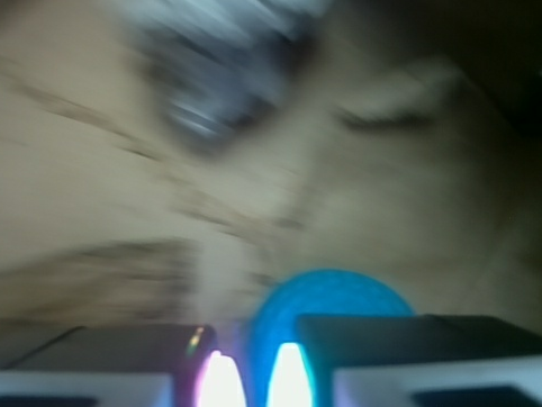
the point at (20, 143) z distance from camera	9.5 cm
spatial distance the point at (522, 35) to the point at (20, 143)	14.3 cm
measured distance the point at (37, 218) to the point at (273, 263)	6.5 cm
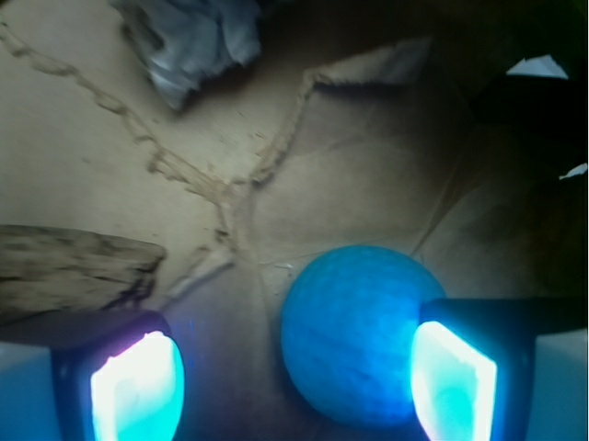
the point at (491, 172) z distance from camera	8.5 cm
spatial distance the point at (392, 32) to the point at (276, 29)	3.6 cm
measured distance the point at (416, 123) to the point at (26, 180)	11.0 cm
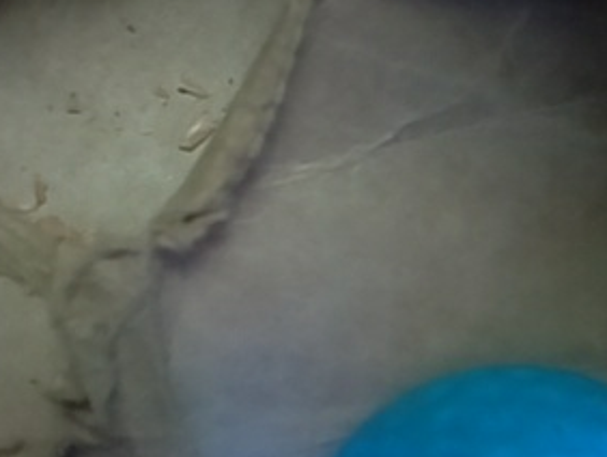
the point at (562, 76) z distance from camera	7.0 cm
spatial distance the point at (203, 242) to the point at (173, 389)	1.3 cm
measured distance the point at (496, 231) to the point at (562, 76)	1.7 cm
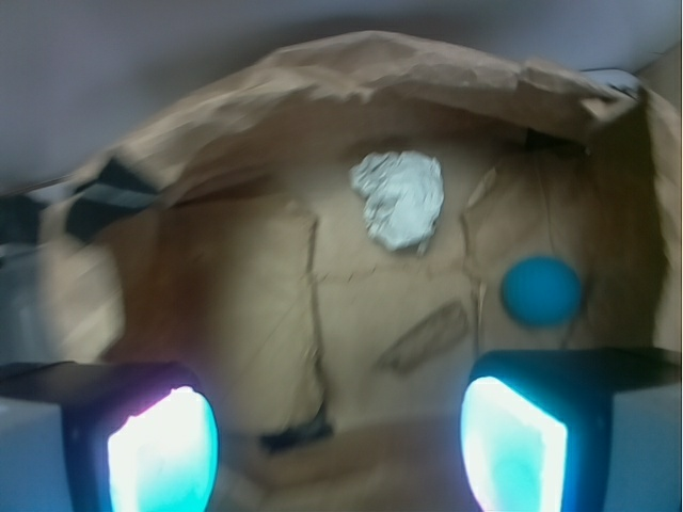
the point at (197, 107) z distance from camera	12.6 cm
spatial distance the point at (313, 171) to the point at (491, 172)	10.7 cm
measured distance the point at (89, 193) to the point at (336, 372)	17.3 cm
